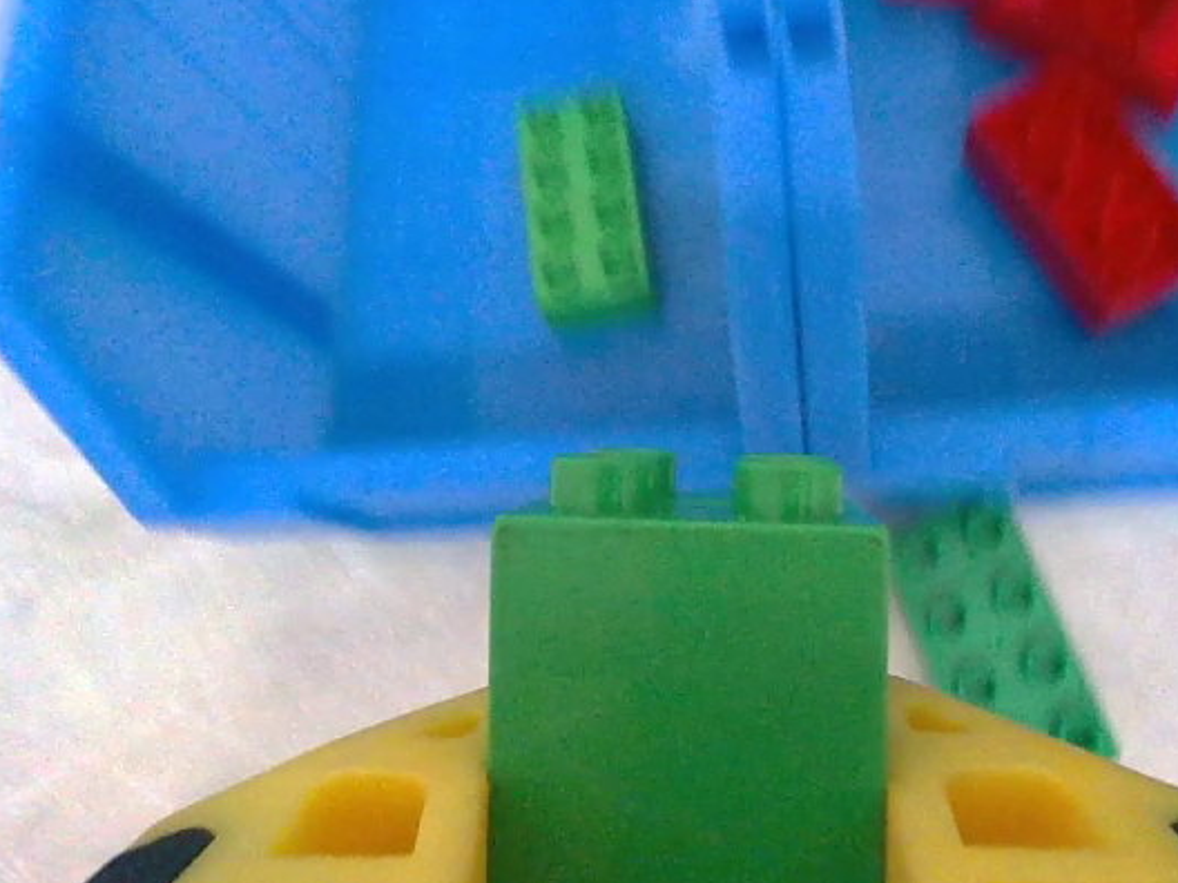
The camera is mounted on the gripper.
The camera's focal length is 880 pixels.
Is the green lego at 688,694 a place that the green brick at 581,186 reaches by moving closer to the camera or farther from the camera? closer
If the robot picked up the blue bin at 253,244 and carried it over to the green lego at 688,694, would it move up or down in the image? down
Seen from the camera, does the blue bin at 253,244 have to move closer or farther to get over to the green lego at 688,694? closer
